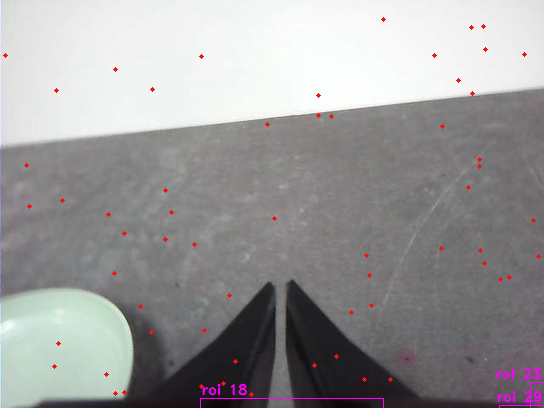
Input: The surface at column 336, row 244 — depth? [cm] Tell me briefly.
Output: Approximately 36.0cm.
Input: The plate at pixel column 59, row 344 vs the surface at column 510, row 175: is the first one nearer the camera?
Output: yes
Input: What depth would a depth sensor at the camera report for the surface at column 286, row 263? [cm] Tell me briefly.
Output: It's about 34.7cm away.
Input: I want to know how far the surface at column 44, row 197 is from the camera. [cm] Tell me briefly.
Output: Estimated at 53.8cm.
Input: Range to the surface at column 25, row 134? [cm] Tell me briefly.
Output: Its depth is about 76.8cm.
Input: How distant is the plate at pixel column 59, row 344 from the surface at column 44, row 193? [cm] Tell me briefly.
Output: About 32.8cm apart.
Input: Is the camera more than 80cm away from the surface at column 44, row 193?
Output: no
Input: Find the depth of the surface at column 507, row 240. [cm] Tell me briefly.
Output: About 33.2cm.
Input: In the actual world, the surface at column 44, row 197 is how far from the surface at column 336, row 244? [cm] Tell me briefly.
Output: 42.3cm or so.
